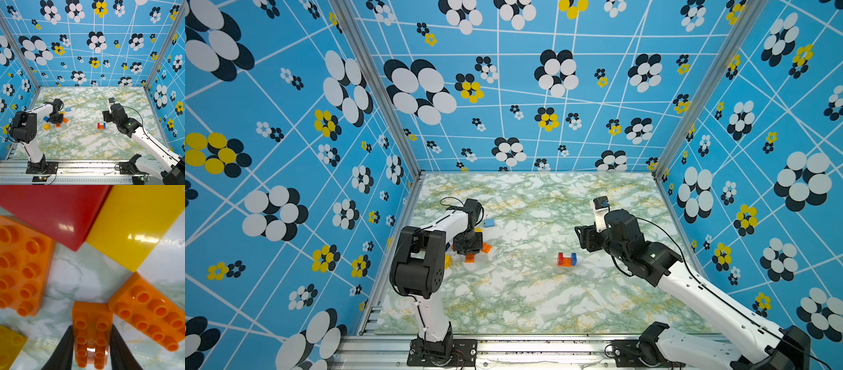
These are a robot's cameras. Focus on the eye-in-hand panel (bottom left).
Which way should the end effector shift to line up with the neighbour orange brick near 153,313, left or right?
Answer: right
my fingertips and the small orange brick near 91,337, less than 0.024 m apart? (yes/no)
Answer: yes
